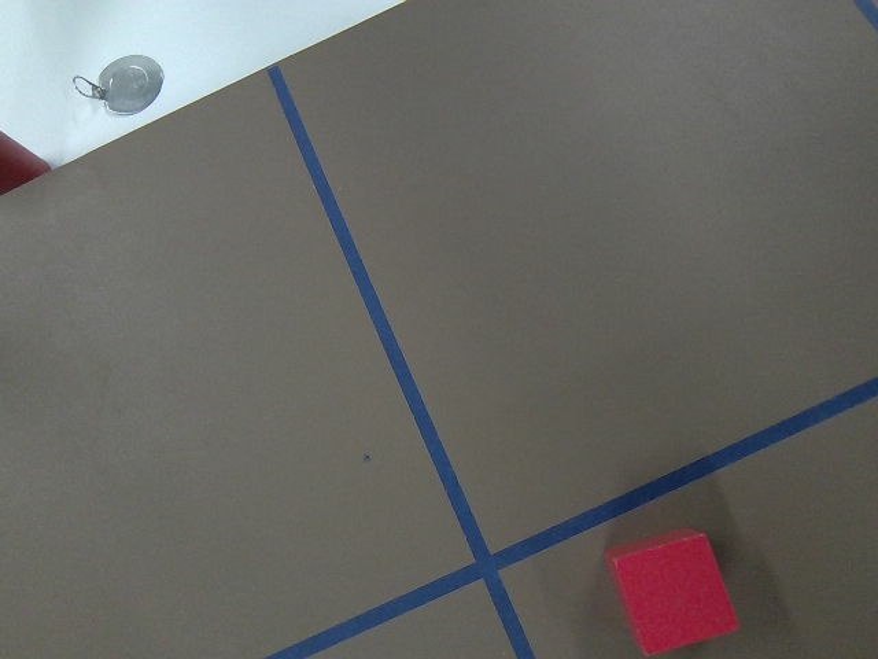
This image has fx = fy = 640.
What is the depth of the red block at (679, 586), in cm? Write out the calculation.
True span ≈ 5.2 cm
Edges: (625, 606), (719, 572)
Apparent span = √((719 − 625)² + (606 − 572)²) = 100 px
Distance from the camera = focal length × true span / apparent span = 640 × 5.2 / 100 = 33.3 cm
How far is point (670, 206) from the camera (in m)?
0.432
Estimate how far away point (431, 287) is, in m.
0.442
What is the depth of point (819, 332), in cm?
40.1
